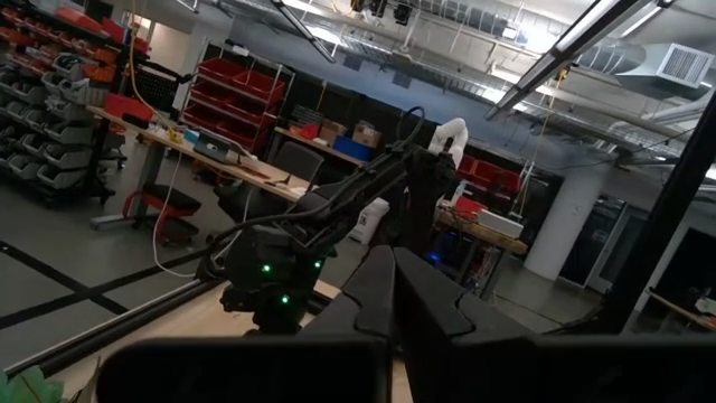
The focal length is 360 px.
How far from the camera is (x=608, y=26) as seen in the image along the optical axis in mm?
2018

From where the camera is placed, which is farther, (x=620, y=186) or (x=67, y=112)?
(x=620, y=186)

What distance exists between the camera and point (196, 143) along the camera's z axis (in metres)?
2.486

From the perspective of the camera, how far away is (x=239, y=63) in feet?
16.840

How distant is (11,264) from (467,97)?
4.897 m

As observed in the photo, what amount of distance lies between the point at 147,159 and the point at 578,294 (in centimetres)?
553.4

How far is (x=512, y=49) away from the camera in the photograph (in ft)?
12.723

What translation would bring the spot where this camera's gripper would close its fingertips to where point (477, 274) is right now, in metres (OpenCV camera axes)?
(1.094, 0.643, 3.314)

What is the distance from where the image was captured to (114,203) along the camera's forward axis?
3.216 m

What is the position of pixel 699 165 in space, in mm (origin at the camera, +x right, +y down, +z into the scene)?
(577, -68, 609)

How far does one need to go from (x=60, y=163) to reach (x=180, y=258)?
117.8cm

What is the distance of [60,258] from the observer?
217.9 cm

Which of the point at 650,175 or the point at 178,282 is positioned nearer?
the point at 178,282

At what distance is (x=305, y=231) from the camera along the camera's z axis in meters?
0.496

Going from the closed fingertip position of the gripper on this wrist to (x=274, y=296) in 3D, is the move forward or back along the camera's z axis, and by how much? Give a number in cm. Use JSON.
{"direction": "forward", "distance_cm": 38.2}

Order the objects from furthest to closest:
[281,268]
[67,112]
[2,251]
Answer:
[67,112]
[2,251]
[281,268]

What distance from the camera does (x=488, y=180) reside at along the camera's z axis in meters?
4.091

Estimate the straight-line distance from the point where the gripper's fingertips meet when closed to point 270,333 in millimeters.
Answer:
444

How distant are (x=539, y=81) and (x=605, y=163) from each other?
7.920 ft

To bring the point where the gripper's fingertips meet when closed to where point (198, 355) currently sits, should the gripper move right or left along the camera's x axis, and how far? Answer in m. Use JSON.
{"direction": "left", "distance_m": 0.026}

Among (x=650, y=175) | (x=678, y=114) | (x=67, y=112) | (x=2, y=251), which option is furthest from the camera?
(x=650, y=175)

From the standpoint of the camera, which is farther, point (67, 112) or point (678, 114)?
point (678, 114)

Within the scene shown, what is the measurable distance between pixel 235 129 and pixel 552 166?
441.4cm

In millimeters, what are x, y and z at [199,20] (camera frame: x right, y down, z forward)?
(-2332, -2670, 5201)

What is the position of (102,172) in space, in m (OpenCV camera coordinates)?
(-2.341, -0.290, 3.251)

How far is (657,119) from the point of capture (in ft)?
11.682

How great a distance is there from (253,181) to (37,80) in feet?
7.084
